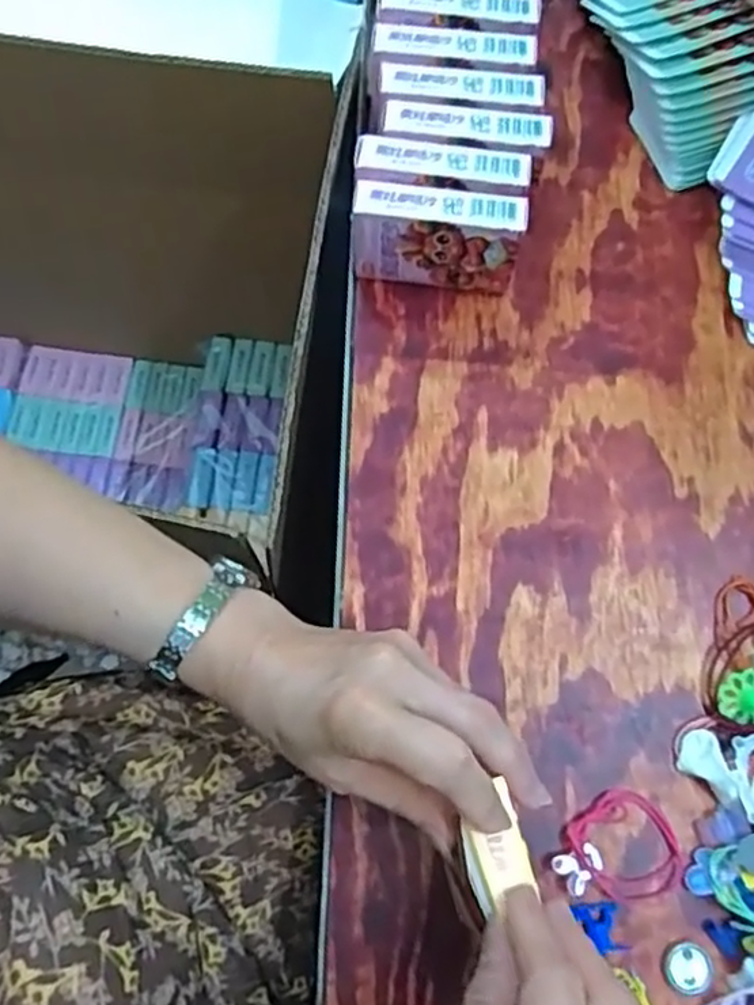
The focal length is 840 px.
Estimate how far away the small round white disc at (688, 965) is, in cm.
41.1
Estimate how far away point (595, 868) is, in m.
0.414
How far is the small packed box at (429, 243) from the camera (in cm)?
47.3
